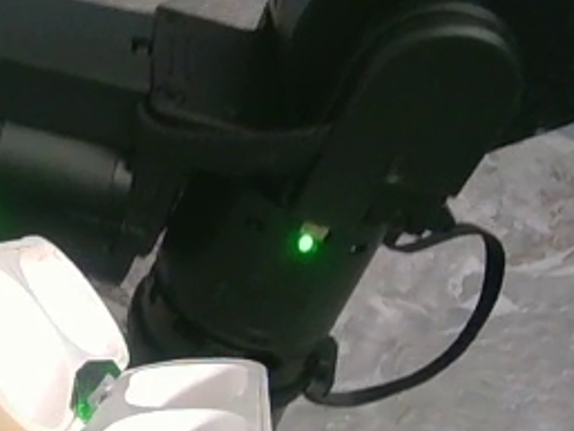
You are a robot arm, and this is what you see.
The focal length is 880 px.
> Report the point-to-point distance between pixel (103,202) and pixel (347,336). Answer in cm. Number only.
31.1
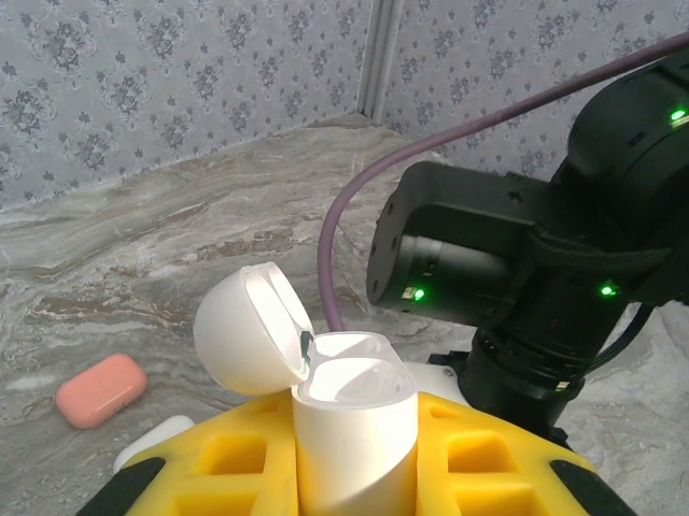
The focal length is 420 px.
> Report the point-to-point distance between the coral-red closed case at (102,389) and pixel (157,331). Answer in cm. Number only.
7.9
